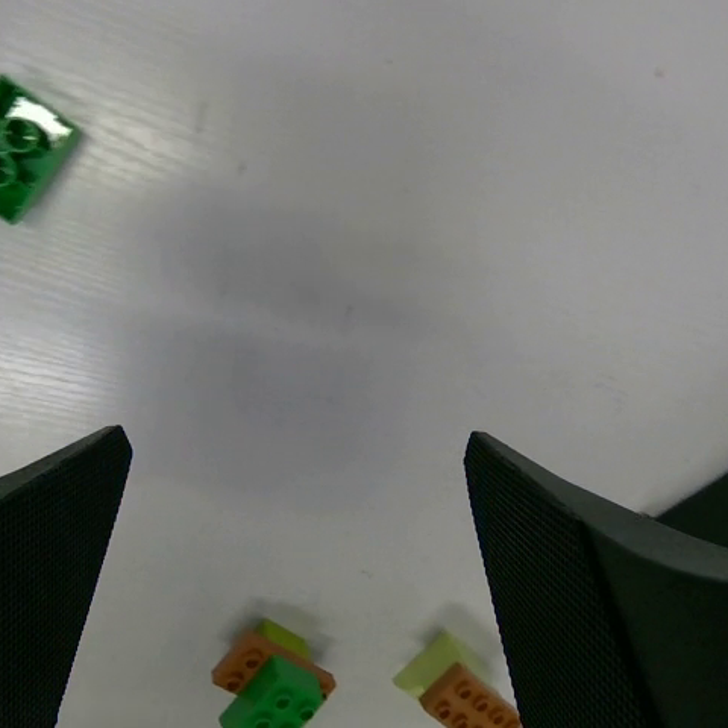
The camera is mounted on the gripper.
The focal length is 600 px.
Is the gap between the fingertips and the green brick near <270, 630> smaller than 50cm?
Yes.
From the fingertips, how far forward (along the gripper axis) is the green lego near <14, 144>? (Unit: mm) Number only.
132
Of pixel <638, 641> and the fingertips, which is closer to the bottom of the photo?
Pixel <638, 641>.
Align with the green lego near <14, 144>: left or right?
left
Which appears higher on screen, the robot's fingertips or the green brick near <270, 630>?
The robot's fingertips.
